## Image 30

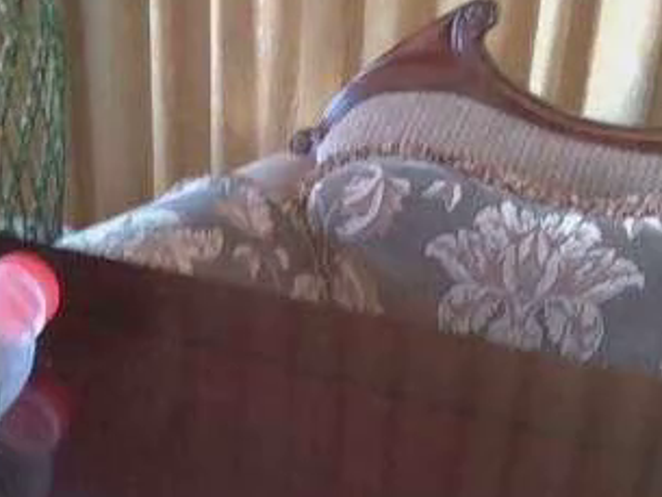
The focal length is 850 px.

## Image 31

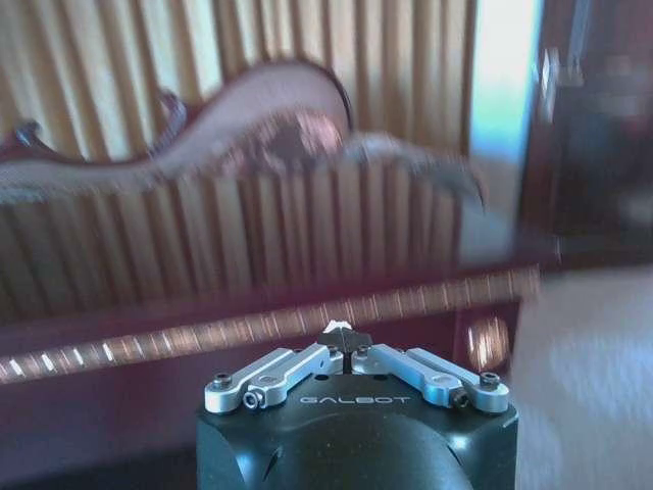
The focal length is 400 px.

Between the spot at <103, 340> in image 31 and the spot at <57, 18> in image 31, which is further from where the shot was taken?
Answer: the spot at <57, 18> in image 31
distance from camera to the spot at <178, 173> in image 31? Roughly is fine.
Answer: approximately 1.69 metres
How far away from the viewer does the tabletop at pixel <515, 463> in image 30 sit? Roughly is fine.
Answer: approximately 0.31 metres
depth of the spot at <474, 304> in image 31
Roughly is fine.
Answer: approximately 0.36 metres
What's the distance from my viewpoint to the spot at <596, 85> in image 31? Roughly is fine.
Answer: approximately 1.64 metres
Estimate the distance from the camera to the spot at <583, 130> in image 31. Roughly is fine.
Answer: approximately 1.70 metres
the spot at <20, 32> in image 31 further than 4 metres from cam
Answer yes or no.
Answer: no
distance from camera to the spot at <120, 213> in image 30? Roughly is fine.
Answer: approximately 2.62 metres
